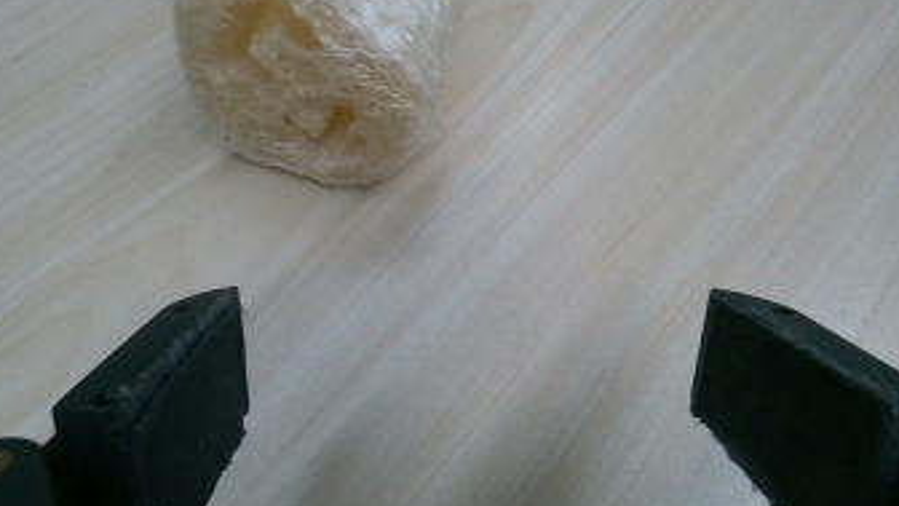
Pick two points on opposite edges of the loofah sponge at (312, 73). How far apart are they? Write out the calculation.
Real span ~ 6.1 cm
Opposite edges: (185, 73), (440, 73)
Span in pixels = 440 - 185 = 255 px
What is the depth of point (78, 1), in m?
0.198
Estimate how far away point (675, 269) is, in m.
0.148
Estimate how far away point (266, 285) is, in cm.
14.7
